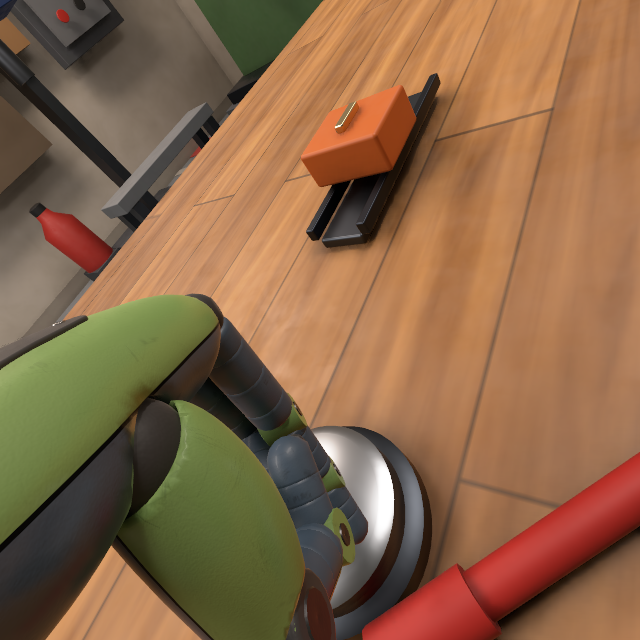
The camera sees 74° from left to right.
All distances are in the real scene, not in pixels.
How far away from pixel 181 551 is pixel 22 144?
407.9 cm

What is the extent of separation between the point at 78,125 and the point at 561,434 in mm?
3343

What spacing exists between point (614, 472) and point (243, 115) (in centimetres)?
94.3

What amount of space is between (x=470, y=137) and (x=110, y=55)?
15.070 feet

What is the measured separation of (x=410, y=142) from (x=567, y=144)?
5.83 inches

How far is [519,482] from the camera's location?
20.7cm

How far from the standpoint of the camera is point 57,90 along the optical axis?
3.528 m

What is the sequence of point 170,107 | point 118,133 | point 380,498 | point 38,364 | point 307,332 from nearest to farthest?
1. point 38,364
2. point 380,498
3. point 307,332
4. point 118,133
5. point 170,107

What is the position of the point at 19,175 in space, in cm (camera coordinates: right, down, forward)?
(-227.3, -109.3, 318.7)

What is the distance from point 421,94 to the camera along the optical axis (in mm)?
461

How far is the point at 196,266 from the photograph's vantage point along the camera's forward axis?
1.854 ft

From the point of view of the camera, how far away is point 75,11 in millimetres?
3394

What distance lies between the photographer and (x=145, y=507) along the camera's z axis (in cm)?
7.2

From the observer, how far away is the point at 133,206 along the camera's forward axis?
2.221 meters

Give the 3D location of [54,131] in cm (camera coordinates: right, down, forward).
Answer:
(-221.7, -157.4, 351.8)

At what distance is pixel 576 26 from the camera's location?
42.8 centimetres

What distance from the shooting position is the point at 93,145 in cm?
283.3

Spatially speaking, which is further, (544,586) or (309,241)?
(309,241)

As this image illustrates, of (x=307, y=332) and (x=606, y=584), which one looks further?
(x=307, y=332)

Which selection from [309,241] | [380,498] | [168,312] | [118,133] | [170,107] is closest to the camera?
[168,312]

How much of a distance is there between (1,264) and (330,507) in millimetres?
4011

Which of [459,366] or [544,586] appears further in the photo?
[459,366]

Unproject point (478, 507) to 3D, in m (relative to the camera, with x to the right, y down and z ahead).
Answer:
(0.079, 0.093, 0.210)
